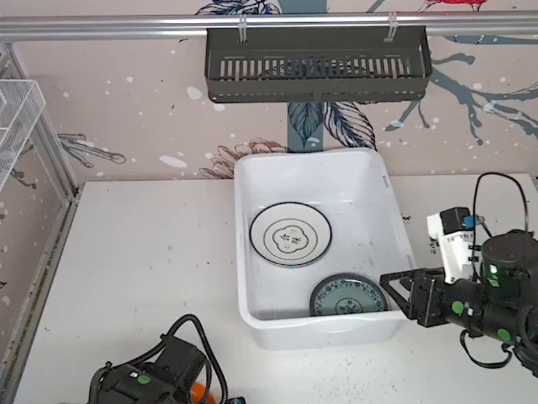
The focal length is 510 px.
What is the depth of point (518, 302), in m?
0.529
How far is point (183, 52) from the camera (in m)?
1.021
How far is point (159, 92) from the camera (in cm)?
108.4
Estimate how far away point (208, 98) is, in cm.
93.0
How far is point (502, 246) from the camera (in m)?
0.540
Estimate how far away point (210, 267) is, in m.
1.089
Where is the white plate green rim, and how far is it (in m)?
(284, 233), 1.111 m
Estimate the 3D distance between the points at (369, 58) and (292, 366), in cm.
59.9
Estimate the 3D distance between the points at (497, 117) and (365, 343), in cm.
60.3
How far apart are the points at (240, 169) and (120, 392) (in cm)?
58.5
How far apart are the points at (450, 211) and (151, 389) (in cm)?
42.4
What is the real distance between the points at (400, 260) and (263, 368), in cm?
32.0
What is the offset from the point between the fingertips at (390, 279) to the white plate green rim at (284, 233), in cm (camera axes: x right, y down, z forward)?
-14.9, -6.0, 40.0
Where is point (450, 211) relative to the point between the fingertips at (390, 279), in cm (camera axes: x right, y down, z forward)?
5.5, -9.4, -8.9
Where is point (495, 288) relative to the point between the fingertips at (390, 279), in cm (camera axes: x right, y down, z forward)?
7.5, -0.8, -17.4
